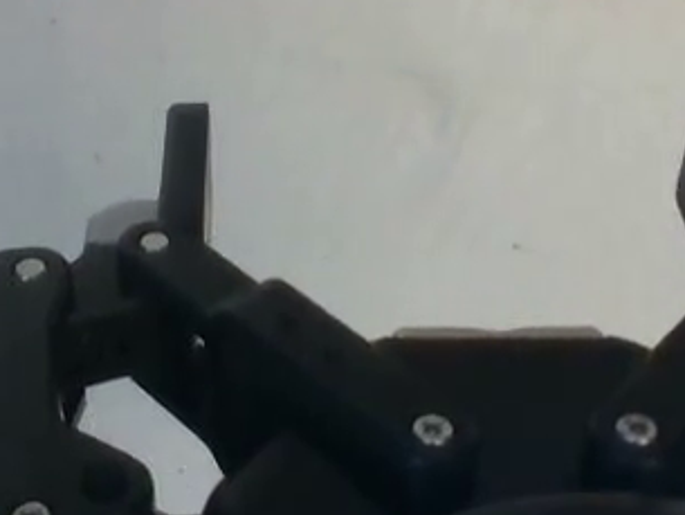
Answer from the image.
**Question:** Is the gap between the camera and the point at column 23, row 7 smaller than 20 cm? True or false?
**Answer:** false

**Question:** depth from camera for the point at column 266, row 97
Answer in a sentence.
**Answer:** The picture puts the point at column 266, row 97 at a depth of 51.9 cm.

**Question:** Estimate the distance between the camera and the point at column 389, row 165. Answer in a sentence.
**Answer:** Seen from the camera, the point at column 389, row 165 lies at a depth of 54.1 cm.

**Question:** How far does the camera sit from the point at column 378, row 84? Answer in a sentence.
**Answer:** The point at column 378, row 84 is at a depth of 51.9 cm.

